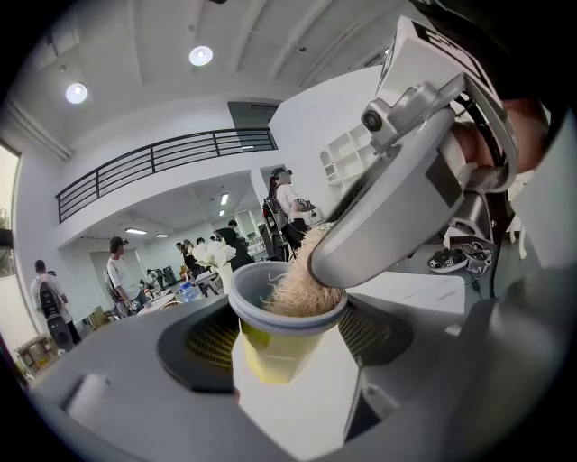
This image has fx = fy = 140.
Pixel (366,286) sits 0.38 m from the camera.
Looking through the camera, pixel (335,160) is about 2.03 m away.
Of the two, pixel (294,173) and pixel (332,105), the one nearest the camera is pixel (332,105).
The depth of pixel (219,143) is 2.81 m.
